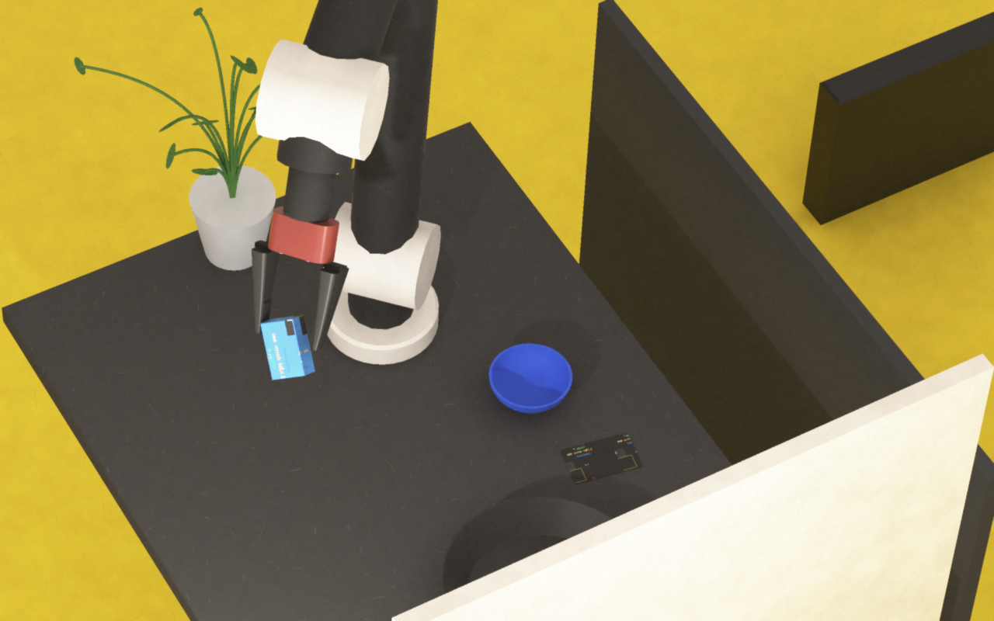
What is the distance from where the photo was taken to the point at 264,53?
5.737 m

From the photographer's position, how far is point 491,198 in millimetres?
4558

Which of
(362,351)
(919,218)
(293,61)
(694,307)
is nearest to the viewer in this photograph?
(293,61)

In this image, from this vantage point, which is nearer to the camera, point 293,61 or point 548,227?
point 293,61

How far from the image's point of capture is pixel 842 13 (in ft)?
19.141

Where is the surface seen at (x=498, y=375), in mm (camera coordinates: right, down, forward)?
(2, 78, 4355)

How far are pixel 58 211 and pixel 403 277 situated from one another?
136.1 cm

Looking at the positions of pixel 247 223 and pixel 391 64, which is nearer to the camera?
pixel 391 64

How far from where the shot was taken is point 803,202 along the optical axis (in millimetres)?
5558

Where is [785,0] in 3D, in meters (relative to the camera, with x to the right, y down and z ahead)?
(0.466, -0.502, 5.850)

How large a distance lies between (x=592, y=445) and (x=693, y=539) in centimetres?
75.0

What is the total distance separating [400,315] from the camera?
4359mm

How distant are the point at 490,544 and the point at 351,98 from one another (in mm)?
651

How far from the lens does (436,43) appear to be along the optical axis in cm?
576.3

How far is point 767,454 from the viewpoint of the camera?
3554 millimetres

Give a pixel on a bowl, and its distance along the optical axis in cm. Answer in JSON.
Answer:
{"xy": [530, 378], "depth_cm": 436.7}

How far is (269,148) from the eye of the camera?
5.605 meters

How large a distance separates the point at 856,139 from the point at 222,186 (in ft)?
4.346
